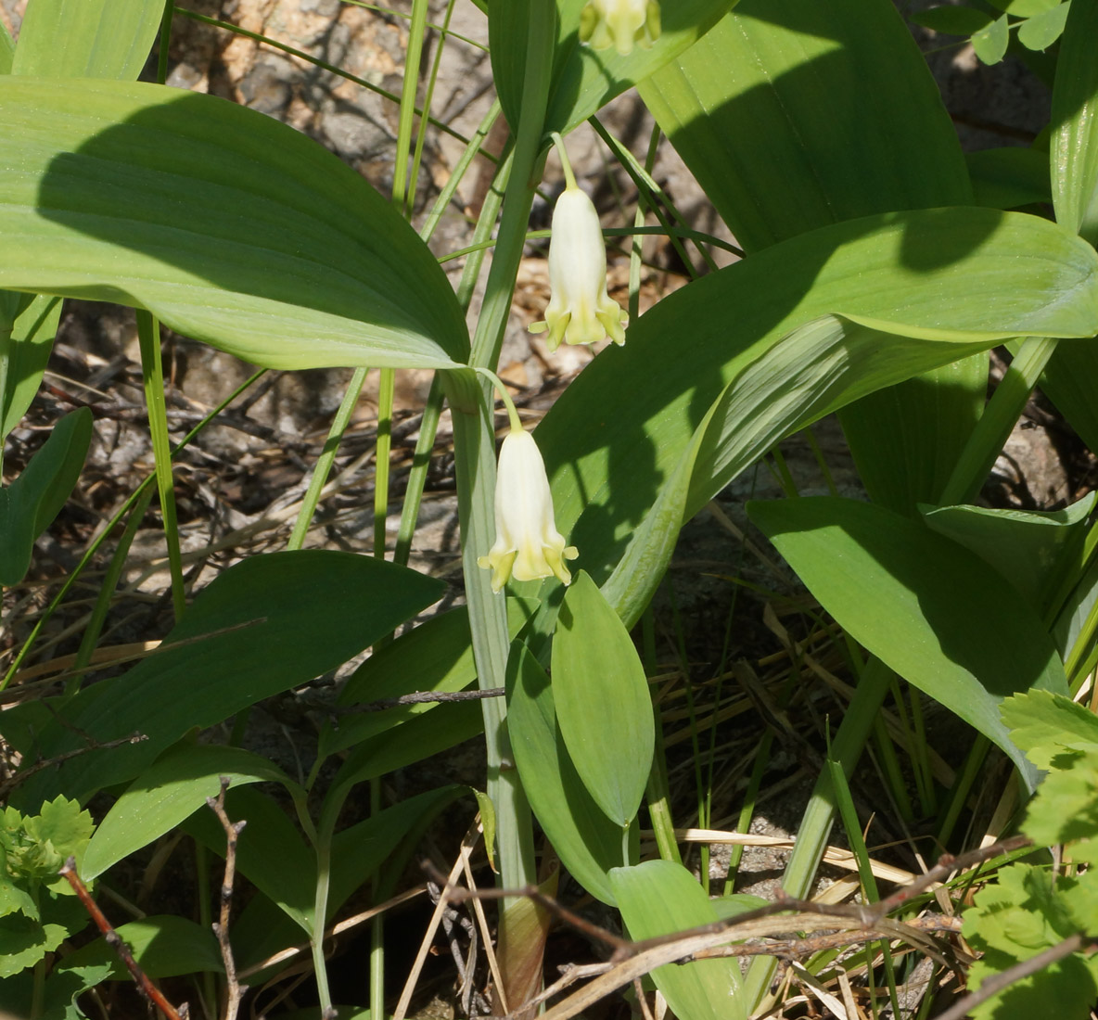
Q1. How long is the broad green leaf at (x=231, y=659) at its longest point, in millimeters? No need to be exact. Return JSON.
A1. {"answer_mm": 72}

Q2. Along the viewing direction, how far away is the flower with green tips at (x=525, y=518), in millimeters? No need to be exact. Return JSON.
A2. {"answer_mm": 210}

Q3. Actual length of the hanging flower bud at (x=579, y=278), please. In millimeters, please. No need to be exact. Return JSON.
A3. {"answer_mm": 22}

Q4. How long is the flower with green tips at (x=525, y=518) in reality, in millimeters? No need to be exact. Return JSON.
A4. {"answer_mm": 23}

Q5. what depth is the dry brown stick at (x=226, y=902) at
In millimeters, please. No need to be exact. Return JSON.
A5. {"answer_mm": 222}

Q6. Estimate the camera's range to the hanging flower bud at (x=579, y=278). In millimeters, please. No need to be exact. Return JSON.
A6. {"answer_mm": 209}

